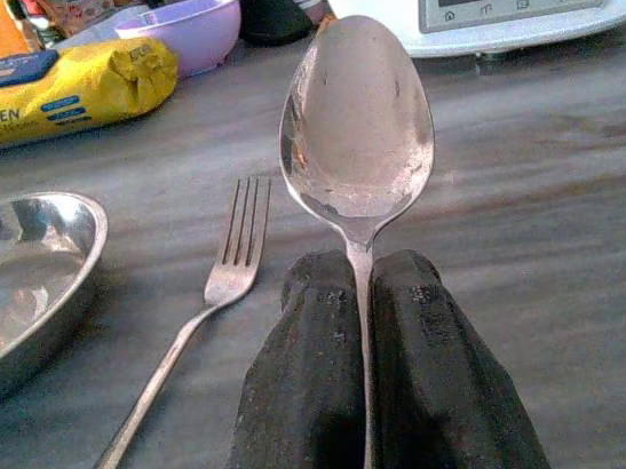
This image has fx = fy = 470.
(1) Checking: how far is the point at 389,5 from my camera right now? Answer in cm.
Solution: It's 35.5 centimetres away.
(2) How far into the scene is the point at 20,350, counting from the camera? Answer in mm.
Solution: The camera is 162 millimetres from the point at 20,350.
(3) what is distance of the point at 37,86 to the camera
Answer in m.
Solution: That's 0.397 metres.
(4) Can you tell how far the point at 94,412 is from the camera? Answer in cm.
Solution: I'd estimate 16.4 centimetres.
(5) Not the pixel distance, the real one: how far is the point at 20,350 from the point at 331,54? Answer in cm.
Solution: It comes to 14.6 centimetres.
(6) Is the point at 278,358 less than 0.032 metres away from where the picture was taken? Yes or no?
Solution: No.
